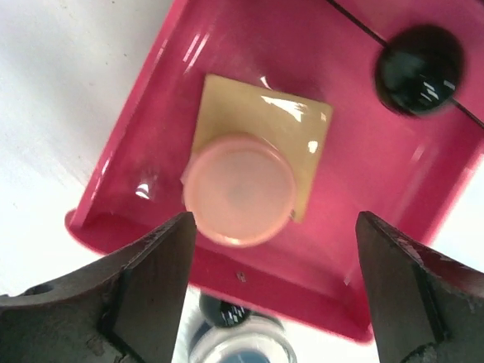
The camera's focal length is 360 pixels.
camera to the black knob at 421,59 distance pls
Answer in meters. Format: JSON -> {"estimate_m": 0.107}
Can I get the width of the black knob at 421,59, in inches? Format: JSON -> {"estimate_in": 1.0}
